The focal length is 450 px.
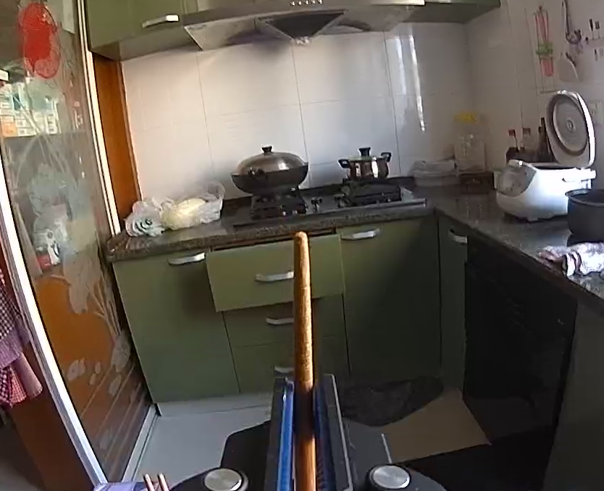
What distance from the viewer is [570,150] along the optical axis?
1.300m

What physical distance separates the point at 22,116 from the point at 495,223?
148.6cm

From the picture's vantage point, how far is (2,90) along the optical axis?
3.342 ft

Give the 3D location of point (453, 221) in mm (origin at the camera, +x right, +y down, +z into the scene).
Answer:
(516, -89, 1470)

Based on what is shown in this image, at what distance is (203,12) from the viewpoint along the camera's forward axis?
58.53 inches

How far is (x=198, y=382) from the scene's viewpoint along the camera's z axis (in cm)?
180.1

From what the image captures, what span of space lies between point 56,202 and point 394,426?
1.477m

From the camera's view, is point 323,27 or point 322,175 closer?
point 323,27

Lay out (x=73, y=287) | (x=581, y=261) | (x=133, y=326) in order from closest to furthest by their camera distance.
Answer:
(x=581, y=261) < (x=73, y=287) < (x=133, y=326)

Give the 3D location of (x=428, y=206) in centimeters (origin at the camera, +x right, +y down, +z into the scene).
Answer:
(47.6, -15.4, 163.8)

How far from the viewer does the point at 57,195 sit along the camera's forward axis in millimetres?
1322

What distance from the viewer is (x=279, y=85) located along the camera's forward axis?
6.671ft

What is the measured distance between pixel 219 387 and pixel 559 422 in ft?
4.469

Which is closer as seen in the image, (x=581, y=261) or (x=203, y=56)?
(x=581, y=261)

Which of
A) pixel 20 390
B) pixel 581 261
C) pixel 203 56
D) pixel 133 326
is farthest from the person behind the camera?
pixel 203 56

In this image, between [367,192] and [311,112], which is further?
[311,112]

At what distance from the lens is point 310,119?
2.082 meters

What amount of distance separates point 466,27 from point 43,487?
9.448 ft

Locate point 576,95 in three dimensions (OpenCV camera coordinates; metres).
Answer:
(0.865, -0.494, 1.169)

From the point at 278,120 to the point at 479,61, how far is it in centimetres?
104.7

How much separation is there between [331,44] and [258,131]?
557mm

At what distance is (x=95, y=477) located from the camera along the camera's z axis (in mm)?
1170

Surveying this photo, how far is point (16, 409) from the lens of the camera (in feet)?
3.883
